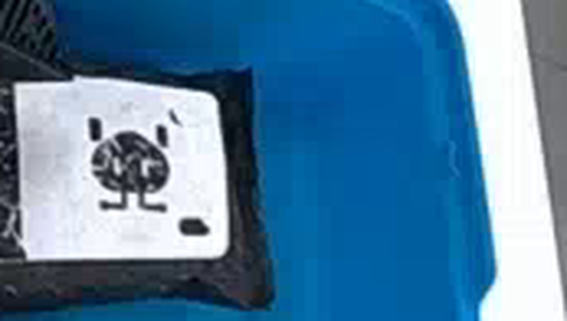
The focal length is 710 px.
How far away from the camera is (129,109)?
220 millimetres

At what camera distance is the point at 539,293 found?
0.407m

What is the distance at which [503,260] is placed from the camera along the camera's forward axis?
1.277 ft

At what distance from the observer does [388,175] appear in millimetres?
279

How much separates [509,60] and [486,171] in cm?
8.8

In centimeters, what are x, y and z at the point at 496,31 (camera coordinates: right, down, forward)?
(13.4, -8.0, 44.9)

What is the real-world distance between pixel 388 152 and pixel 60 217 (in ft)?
0.436

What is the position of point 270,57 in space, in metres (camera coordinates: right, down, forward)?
(-0.005, -0.040, 0.284)

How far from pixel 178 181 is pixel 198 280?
31 mm

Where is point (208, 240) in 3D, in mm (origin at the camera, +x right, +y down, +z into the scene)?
(-23, 25, 220)

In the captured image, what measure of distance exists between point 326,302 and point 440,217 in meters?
0.059

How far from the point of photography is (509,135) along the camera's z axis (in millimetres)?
428

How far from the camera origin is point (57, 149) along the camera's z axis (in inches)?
8.06

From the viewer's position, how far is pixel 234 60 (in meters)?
0.282

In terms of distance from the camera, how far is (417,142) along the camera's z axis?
274 mm

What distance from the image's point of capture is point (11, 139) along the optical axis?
199 mm

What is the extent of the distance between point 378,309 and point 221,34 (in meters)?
0.119

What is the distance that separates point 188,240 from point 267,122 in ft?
0.312
